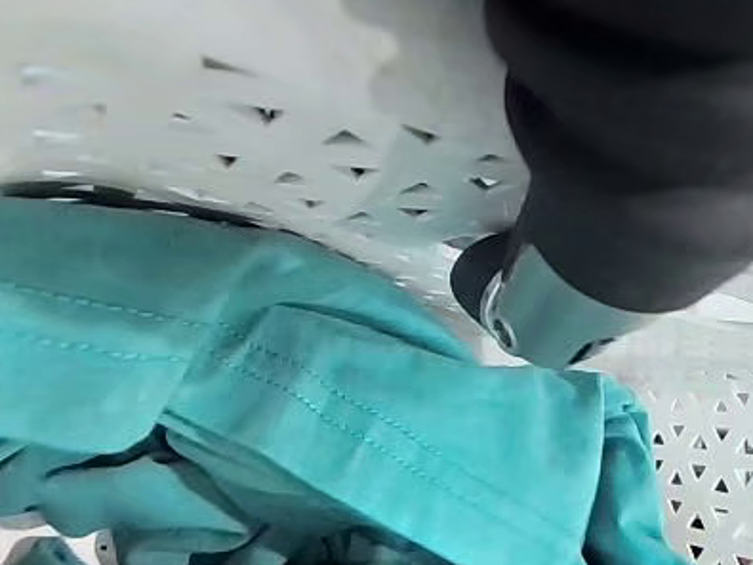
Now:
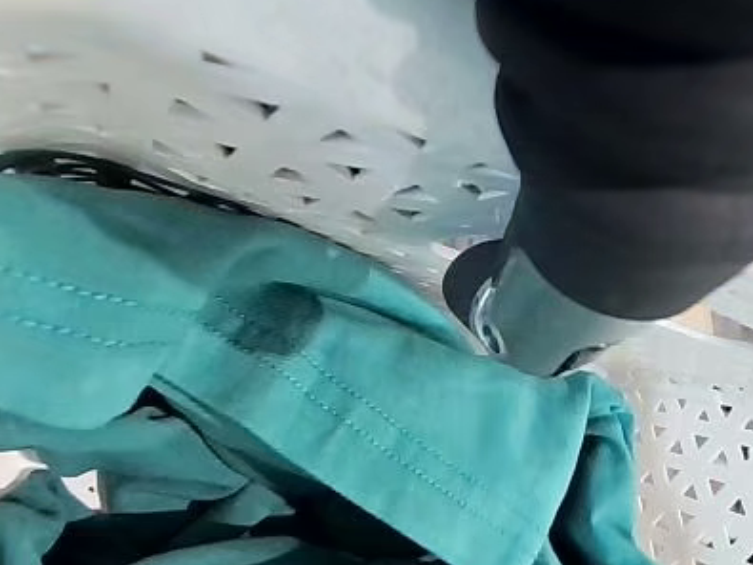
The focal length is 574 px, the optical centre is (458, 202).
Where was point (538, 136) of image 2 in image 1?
on the gripper
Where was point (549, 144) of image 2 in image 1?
on the gripper
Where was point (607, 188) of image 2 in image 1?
on the gripper
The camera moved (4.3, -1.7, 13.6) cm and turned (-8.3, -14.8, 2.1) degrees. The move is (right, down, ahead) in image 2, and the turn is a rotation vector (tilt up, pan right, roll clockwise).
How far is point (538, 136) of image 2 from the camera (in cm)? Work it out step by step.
In image 1: it moves with the camera, so can't triangulate
Depth by eye ~ 6.4 cm
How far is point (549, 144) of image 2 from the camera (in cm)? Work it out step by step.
In image 1: it moves with the camera, so can't triangulate
Depth by eye ~ 6.4 cm
